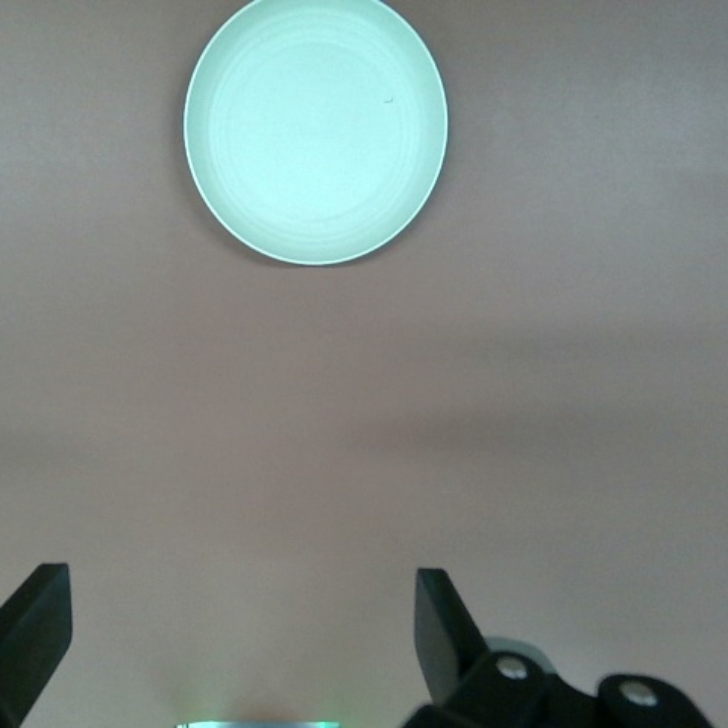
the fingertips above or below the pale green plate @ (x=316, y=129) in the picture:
Below.
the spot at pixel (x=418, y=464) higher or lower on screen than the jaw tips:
Higher.
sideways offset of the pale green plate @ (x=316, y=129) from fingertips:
40 millimetres right.
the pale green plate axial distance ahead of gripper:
381 millimetres.
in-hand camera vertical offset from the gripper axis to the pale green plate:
226 millimetres up.
